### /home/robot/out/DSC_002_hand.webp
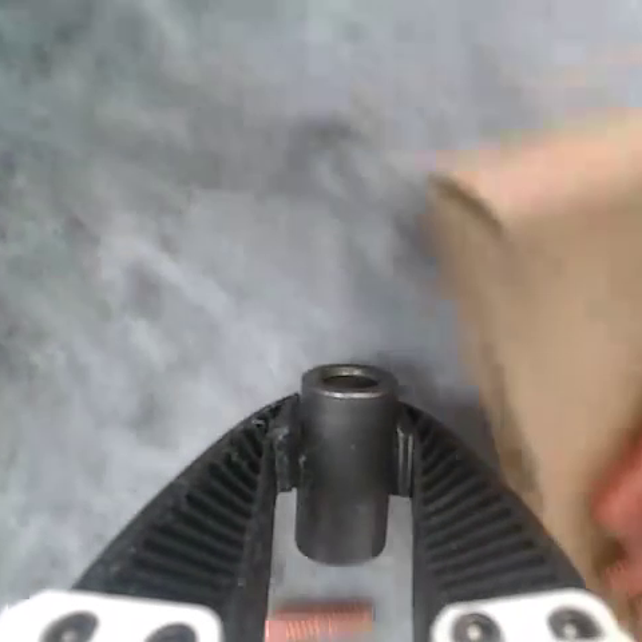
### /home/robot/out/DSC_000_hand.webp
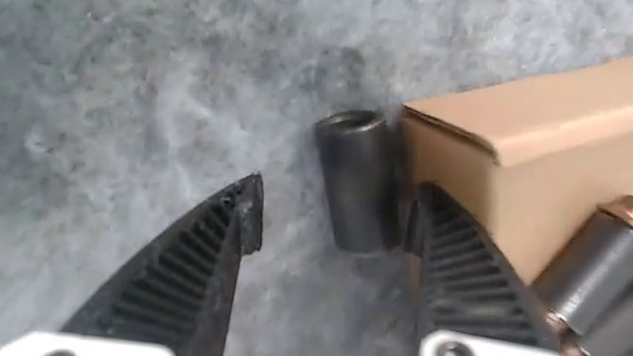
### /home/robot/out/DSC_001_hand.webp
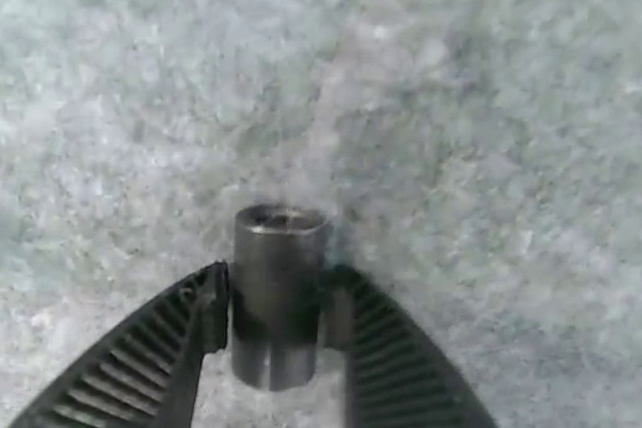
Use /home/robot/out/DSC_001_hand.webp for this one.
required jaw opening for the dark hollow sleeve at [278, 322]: 0.7 inches
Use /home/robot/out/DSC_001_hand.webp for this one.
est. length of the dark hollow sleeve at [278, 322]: 1.5 inches
